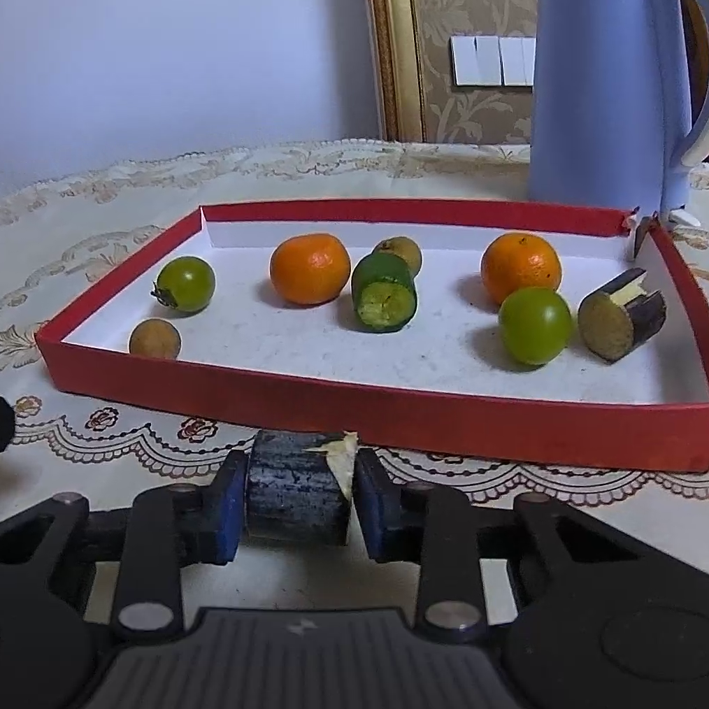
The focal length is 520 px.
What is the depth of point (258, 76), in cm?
92.2
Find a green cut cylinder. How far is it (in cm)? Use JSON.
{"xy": [384, 296], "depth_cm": 25.6}
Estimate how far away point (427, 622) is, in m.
0.055
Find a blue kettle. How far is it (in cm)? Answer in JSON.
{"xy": [621, 75], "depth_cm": 29.3}
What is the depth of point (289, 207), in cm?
36.8
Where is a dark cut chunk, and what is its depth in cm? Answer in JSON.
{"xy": [298, 491], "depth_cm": 12.3}
